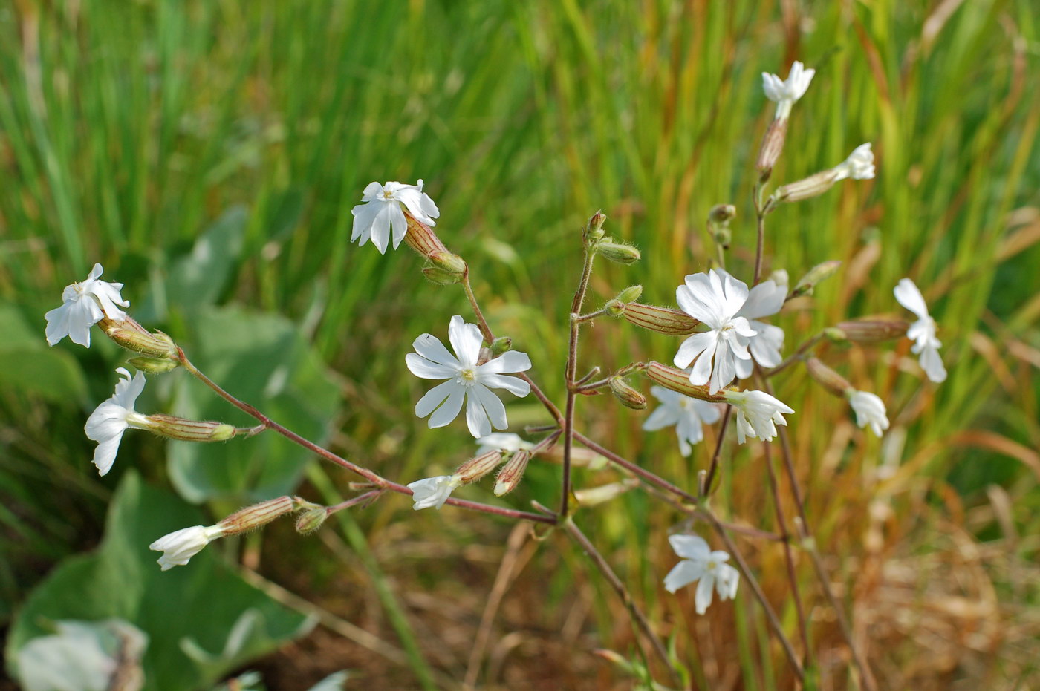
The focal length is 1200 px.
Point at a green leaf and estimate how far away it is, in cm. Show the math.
Position in the image: (261, 384)
Edges: (230, 499), (270, 316)
Apparent span = √((270 − 230)² + (499 − 316)²) = 187 px
Actual span ≈ 5.5 cm
Depth = focal length × actual span / apparent span = 1200 × 5.5 / 187 = 35.3 cm
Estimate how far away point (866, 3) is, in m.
0.302
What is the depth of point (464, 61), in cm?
40.7
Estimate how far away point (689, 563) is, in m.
0.219
